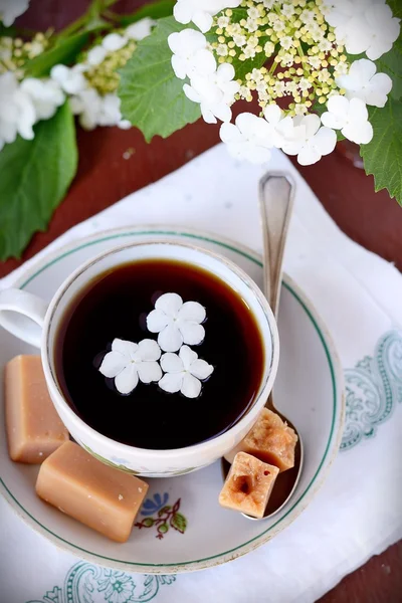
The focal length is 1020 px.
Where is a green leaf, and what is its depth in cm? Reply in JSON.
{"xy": [155, 86], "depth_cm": 38.5}
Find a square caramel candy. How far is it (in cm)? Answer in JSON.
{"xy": [90, 490], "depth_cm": 36.2}
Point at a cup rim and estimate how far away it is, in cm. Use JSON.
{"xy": [170, 450], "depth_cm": 34.2}
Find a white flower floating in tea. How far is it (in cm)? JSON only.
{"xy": [132, 364], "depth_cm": 36.2}
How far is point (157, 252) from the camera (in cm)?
38.4
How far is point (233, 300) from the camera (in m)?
0.382
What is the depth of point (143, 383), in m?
0.363
